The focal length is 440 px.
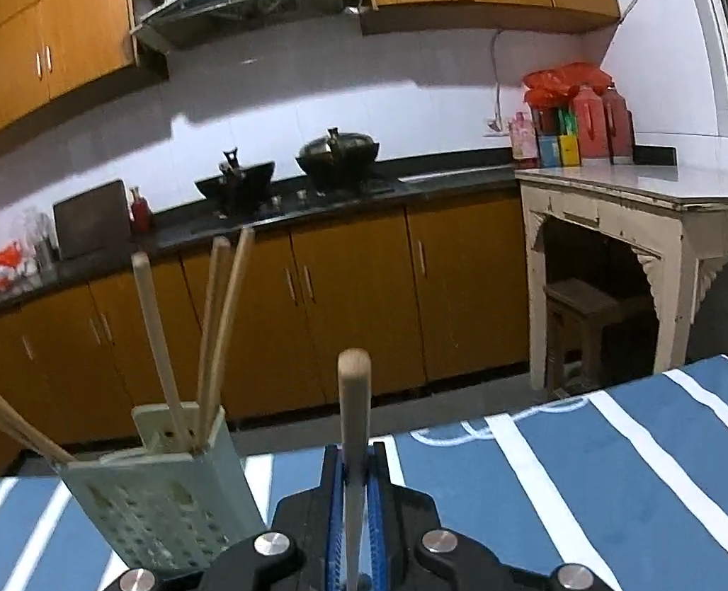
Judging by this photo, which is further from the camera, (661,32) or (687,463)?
(661,32)

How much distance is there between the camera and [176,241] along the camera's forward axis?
4.712ft

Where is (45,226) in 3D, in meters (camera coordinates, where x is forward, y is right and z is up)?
(1.781, -1.609, 0.404)

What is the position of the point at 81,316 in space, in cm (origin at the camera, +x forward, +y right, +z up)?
(140.0, -106.0, -4.8)

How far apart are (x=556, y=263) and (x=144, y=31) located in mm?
1773

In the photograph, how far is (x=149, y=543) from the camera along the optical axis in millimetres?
266

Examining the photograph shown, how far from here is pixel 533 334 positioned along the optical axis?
1521 mm

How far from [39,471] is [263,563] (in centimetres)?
215.9

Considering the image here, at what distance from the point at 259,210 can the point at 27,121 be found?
123.5 cm

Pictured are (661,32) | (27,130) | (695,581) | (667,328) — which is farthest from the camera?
(27,130)

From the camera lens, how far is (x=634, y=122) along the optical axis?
1.646 metres

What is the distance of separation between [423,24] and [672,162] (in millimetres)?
1221

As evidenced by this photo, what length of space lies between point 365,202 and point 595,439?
3.714ft

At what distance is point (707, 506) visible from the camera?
262 millimetres

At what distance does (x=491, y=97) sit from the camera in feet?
6.194

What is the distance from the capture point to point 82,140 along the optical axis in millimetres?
1739

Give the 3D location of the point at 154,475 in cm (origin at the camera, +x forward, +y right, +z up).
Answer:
(24.0, -13.5, -11.3)

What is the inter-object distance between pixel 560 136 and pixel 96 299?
6.665 feet

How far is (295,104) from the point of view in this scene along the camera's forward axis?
1.825 meters

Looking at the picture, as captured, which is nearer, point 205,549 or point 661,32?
point 205,549

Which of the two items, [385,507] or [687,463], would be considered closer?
[385,507]

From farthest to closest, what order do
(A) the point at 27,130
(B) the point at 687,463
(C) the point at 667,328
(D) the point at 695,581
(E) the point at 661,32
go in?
(A) the point at 27,130, (E) the point at 661,32, (C) the point at 667,328, (B) the point at 687,463, (D) the point at 695,581

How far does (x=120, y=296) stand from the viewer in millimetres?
1399
